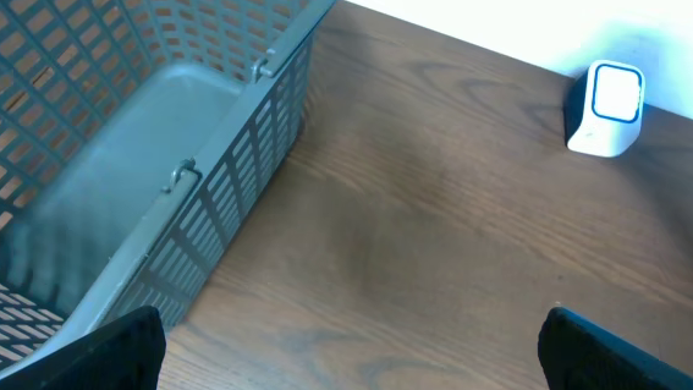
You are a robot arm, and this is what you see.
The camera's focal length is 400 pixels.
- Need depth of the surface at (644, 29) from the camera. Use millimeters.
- 577 mm
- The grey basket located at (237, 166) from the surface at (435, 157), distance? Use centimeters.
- 33.9 cm
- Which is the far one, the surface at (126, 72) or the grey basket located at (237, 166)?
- the surface at (126, 72)
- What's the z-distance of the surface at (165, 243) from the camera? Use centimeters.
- 28.1 cm
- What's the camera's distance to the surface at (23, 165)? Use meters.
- 0.445 m
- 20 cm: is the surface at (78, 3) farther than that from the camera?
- yes
